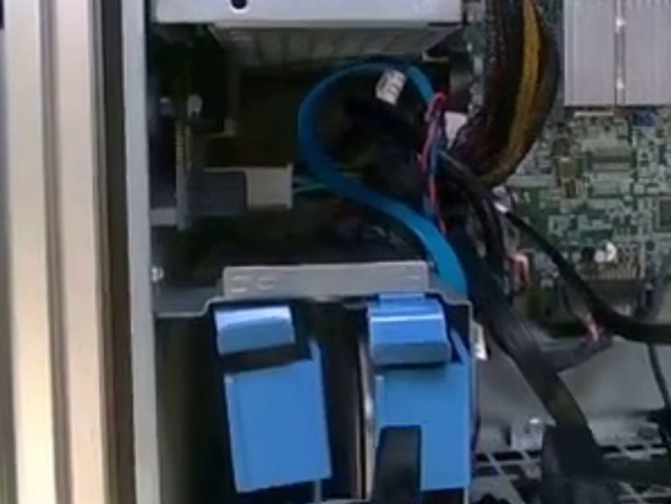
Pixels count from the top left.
| the spot at pixel (186, 172) camera depth | 0.206 m |
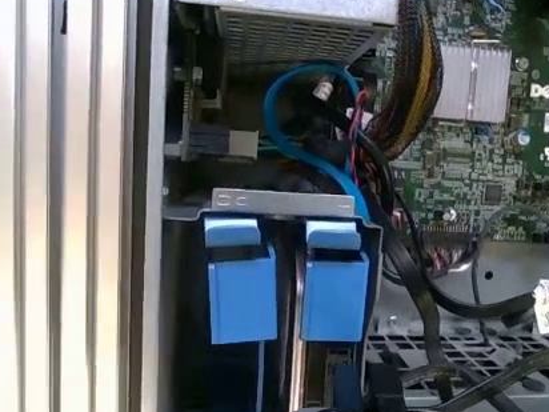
| the spot at pixel (521, 322) camera depth | 0.314 m |
